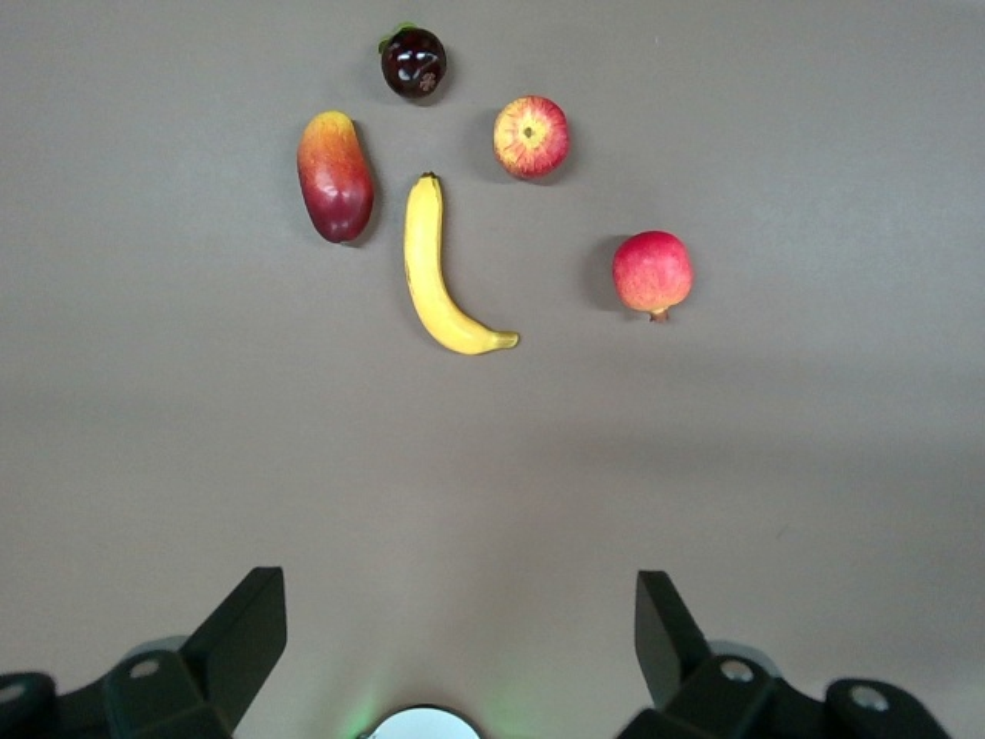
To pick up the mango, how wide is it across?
About 6.5 centimeters

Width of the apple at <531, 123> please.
About 6.8 centimeters

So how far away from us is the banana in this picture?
About 59.9 centimeters

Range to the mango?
About 55.1 centimeters

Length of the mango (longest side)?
About 11.6 centimeters

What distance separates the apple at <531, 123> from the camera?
About 53.7 centimeters

